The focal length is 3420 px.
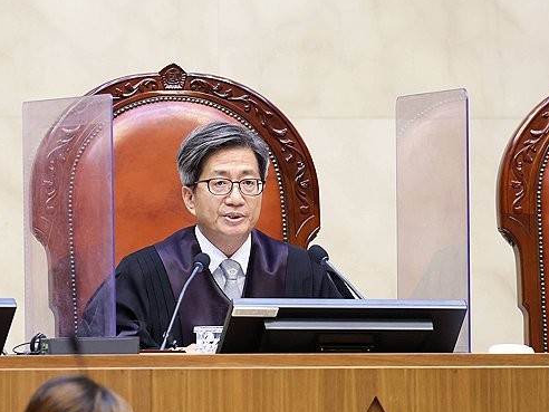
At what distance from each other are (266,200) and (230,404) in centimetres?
246

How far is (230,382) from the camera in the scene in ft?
18.0

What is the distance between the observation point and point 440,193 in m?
7.27

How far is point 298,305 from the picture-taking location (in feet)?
19.0

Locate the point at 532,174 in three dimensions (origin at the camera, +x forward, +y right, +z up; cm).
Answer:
(799, 60, 7)

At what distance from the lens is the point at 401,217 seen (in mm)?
7659

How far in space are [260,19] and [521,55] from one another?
2.56ft

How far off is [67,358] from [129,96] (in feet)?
8.10

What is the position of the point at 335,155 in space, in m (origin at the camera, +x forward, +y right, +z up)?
(9.95, 0.18, 0.15)

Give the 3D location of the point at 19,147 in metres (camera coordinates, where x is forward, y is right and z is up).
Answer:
(9.75, -0.73, 0.17)

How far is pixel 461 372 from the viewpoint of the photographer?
559 cm

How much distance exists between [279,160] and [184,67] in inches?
74.2

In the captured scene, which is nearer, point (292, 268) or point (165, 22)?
point (292, 268)

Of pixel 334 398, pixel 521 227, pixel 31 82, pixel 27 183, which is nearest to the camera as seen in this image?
pixel 334 398

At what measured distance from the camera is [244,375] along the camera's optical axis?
18.1ft

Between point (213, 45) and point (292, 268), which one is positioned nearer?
point (292, 268)

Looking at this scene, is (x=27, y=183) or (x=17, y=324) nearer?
(x=27, y=183)

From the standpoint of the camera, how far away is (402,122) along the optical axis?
7928 millimetres

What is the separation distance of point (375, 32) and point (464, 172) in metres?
3.03

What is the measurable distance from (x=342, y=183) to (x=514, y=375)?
4.38 meters

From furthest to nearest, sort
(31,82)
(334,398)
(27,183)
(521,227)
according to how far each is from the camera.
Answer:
(31,82) → (521,227) → (27,183) → (334,398)

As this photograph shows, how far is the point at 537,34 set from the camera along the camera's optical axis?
32.9ft

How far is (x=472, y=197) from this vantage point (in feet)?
33.2
